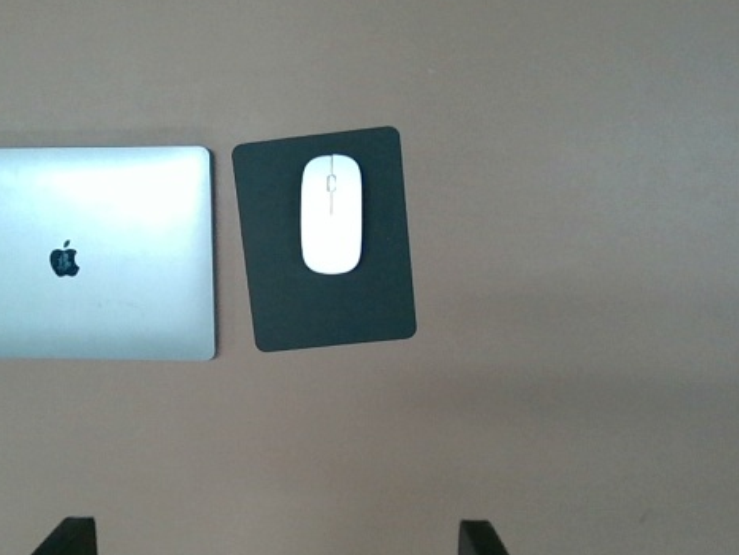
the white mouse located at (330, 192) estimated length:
11.3 centimeters.
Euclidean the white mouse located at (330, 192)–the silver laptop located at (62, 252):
27.6 centimeters.
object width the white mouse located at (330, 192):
5.6 centimeters.
